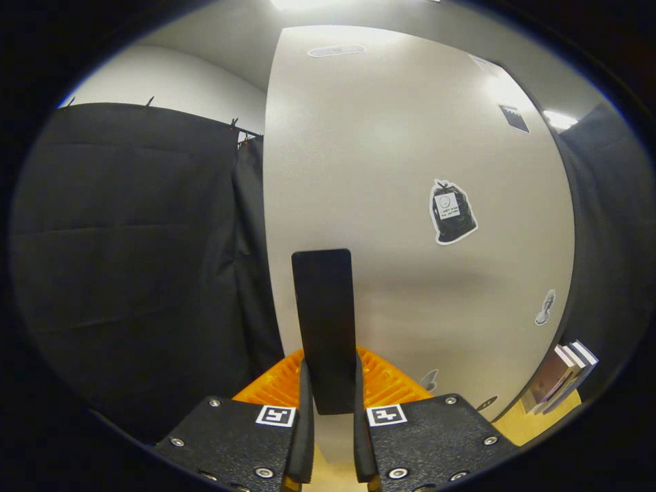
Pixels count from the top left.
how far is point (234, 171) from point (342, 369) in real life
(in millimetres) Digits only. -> 1242
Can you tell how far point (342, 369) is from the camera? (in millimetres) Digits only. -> 128
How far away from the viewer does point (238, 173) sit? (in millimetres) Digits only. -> 1086
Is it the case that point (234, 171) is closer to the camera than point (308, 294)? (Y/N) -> N
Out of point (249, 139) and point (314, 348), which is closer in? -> point (314, 348)
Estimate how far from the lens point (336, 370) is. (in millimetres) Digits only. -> 128
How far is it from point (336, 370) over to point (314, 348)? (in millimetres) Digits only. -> 25
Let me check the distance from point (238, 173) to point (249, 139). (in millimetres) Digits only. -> 293
